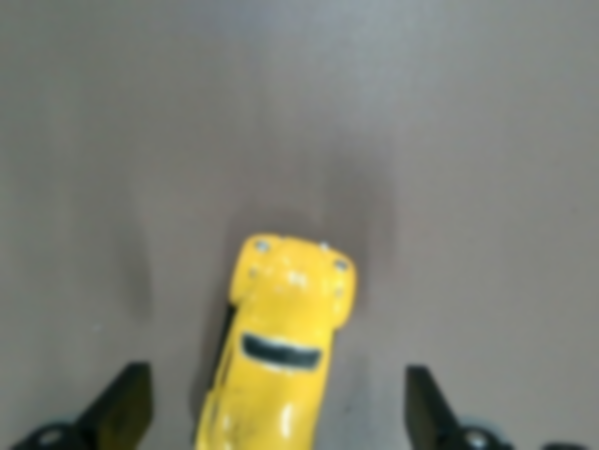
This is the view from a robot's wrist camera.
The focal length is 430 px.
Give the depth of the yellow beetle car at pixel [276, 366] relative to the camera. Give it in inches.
5.9
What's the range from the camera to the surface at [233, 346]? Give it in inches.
6.1
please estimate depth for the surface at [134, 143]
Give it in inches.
7.0
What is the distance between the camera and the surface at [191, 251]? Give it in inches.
7.2
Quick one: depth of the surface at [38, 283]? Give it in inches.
7.1
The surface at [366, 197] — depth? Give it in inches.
7.2
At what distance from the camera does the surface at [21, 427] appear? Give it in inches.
7.4
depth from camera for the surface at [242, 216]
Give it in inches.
7.2
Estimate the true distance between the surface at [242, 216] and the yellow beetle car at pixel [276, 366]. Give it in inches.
2.5
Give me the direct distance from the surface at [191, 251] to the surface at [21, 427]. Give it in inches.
4.1
